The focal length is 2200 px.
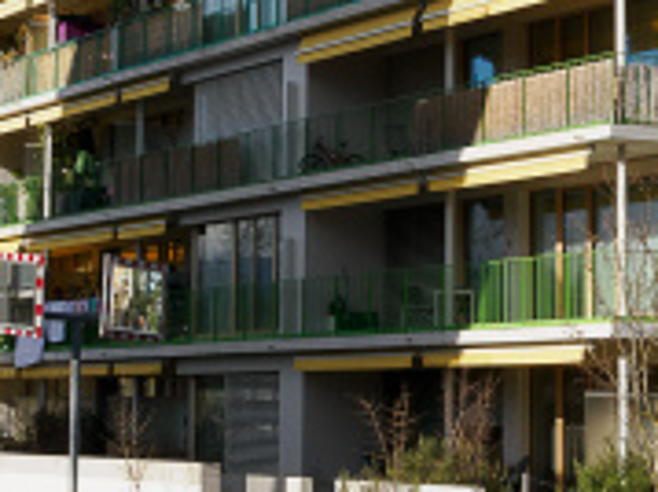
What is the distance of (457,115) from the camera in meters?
34.2

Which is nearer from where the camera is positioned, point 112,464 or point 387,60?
point 112,464

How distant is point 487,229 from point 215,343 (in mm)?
6470

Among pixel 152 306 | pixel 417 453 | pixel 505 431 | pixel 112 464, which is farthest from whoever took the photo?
pixel 152 306

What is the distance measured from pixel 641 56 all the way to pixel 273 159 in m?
8.55

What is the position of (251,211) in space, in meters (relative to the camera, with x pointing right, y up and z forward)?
(-1.39, 0.64, 40.33)

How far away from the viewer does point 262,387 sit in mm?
39119

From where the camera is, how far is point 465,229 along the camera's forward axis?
36428mm

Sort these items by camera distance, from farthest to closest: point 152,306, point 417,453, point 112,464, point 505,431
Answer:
point 152,306 → point 505,431 → point 417,453 → point 112,464

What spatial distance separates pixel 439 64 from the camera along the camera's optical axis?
3776 centimetres

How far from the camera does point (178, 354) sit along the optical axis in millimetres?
41622

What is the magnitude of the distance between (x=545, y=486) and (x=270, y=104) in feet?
34.3

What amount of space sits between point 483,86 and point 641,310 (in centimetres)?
611

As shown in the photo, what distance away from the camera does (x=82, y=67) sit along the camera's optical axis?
4692 centimetres

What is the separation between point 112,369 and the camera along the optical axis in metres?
45.3

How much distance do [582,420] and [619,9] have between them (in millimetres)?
6278

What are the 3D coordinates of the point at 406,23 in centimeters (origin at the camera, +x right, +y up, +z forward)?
(125, 359, 3540)

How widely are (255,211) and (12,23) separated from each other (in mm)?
14843

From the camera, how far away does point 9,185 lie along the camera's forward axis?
50597mm

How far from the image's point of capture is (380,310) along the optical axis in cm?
3641

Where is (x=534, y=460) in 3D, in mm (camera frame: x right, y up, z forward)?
(3156, -3288, 33706)

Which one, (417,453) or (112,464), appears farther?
(417,453)

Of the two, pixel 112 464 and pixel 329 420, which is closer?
pixel 112 464
